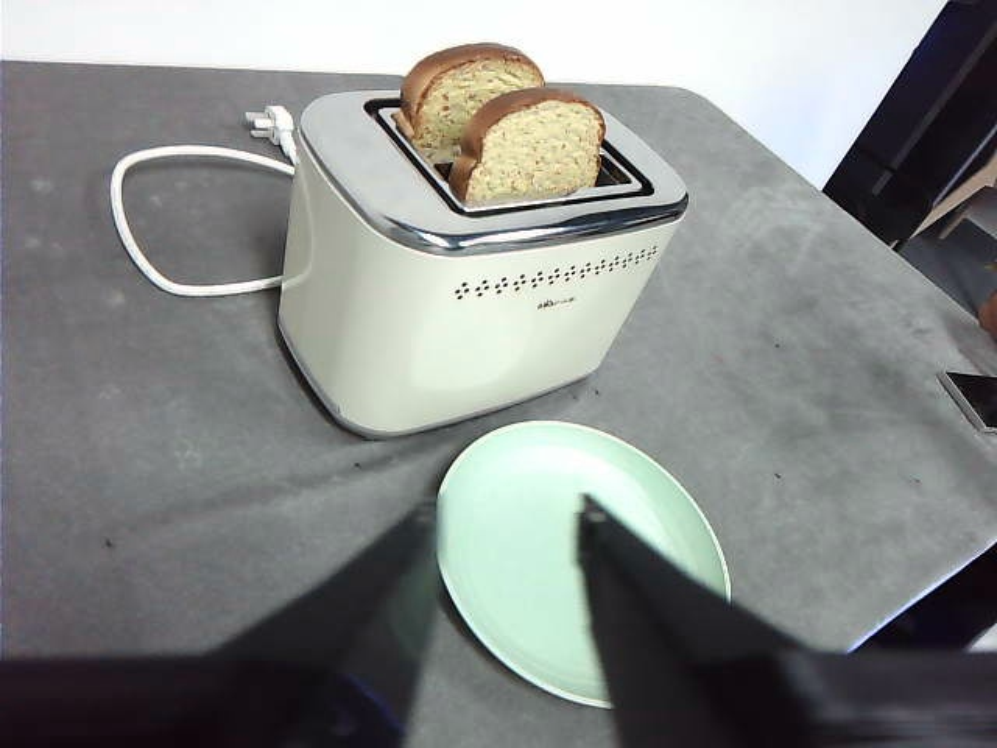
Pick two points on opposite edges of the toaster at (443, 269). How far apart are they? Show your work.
Actual span ≈ 24.6 cm
Endpoints: (286, 254), (640, 290)
Span in the image = sqrt((640 - 286)^2 + (290 - 254)^2) = 356 px
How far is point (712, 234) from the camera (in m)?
0.86
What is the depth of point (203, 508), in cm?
41.9
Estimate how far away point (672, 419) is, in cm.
60.1
